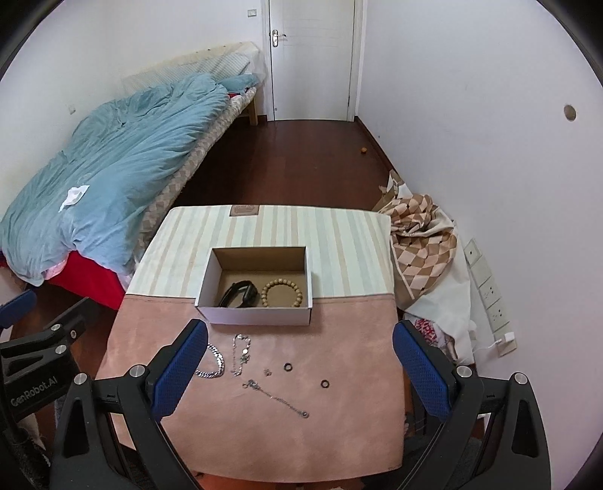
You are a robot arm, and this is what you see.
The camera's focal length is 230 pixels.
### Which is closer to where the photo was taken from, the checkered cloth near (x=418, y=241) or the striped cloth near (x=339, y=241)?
the striped cloth

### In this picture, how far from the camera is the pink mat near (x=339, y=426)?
28.1 cm

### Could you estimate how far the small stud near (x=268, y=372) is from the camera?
33.7 cm

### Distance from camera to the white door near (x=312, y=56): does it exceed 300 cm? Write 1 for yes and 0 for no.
0

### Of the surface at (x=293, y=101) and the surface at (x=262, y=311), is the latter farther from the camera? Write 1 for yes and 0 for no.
0

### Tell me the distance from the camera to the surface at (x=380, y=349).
35.8 cm

